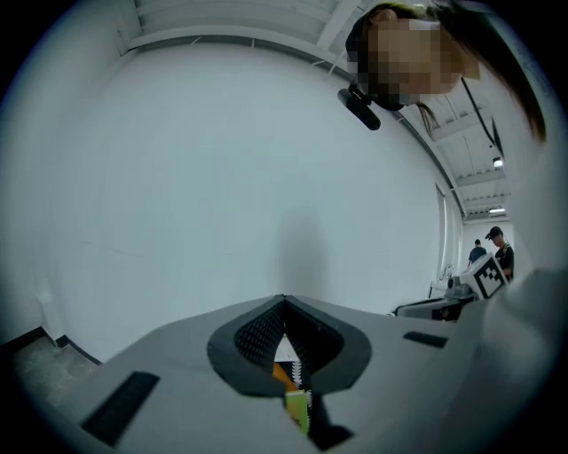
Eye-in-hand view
is the bare white wall at x=223, y=178 closer than 700 mm to the camera
(Y/N) Answer: Y
I need the actual distance from the spot at pixel x=325, y=238 to the spot at pixel x=245, y=226, not the on-screen one. In mm, please. Answer: Approx. 363 mm
Estimate the extra distance from the camera to the spot at pixel x=334, y=176 compared with the spot at pixel x=242, y=128. In mm, please. Answer: Approx. 115 mm
